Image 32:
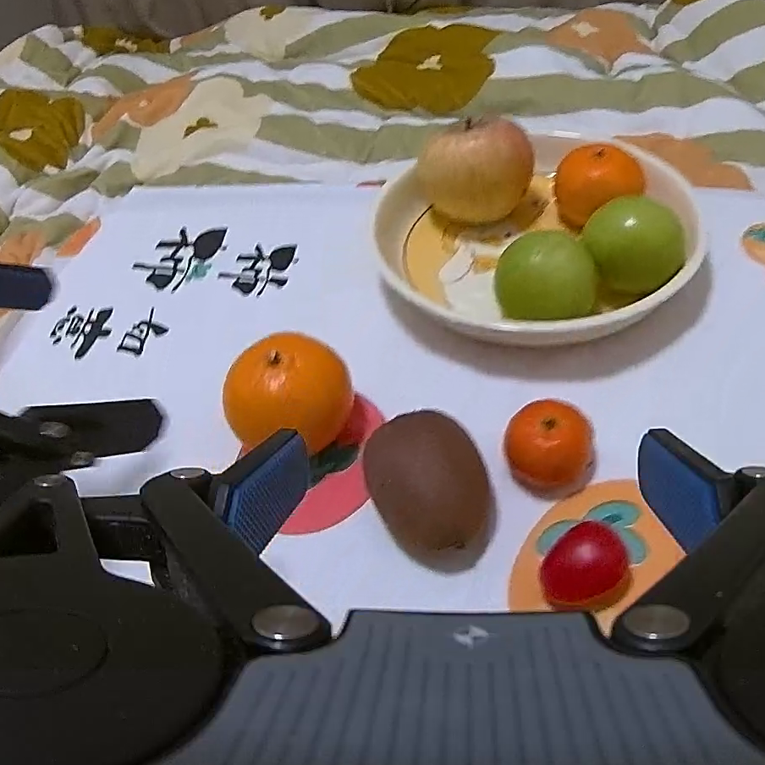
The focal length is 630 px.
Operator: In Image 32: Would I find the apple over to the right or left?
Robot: Right
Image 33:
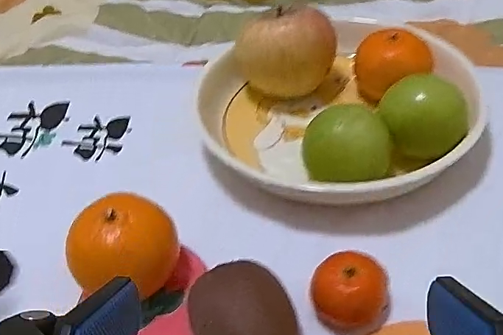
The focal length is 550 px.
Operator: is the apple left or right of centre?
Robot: Right
